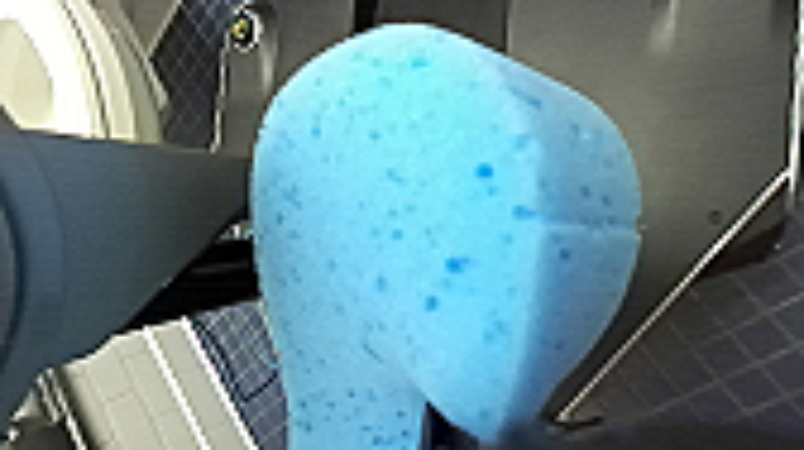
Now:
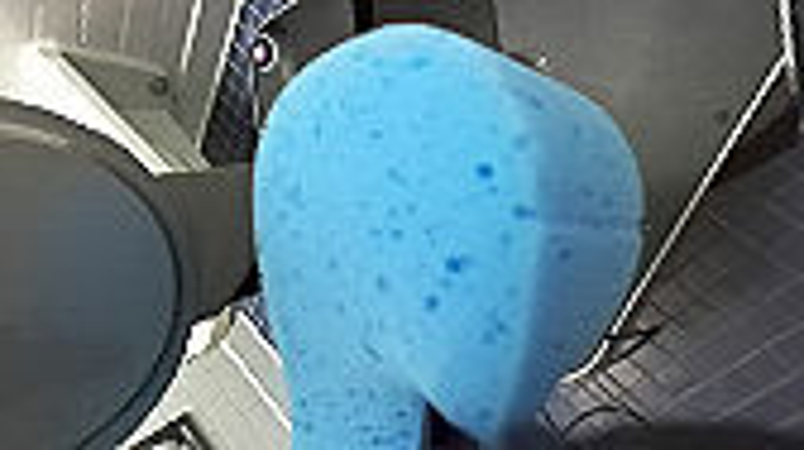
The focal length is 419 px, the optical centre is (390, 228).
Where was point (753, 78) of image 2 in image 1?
[754, 190]
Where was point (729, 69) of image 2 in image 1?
[733, 174]
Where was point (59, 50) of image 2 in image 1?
out of view
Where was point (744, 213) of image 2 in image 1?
[690, 311]
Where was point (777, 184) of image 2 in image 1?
[726, 290]
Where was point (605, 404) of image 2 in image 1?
out of view
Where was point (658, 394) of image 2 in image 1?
out of view
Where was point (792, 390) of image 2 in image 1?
out of view
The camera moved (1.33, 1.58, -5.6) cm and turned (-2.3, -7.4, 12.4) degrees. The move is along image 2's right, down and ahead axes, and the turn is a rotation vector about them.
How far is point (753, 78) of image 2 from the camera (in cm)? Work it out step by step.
In image 1: (754, 190)
Lens distortion: small
With the camera's turn undone = (754, 190) rotated by (2.3, 7.4, -12.4) degrees = (843, 72)
Disparity in x = 843 - 753 = 90 px
Pixels from centre = 843 - 390 = 453 px
Depth = (focal length × move right - pixels from centre × move ahead) / disparity = (419 × 1.33 - 453 × (-5.6)) / 90 = (557.27 - (-2536.8)) / 90 = 3094.07 / 90 = 34.4 cm
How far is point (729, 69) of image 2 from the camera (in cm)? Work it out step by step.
In image 1: (733, 174)
Lens distortion: small
With the camera's turn undone = (733, 174) rotated by (2.3, 7.4, -12.4) degrees = (813, 60)
Disparity in x = 813 - 729 = 84 px
Pixels from centre = 813 - 390 = 423 px
Depth = (focal length × move right - pixels from centre × move ahead) / disparity = (419 × 1.33 - 423 × (-5.6)) / 84 = (557.27 - (-2368.8)) / 84 = 2926.07 / 84 = 34.8 cm
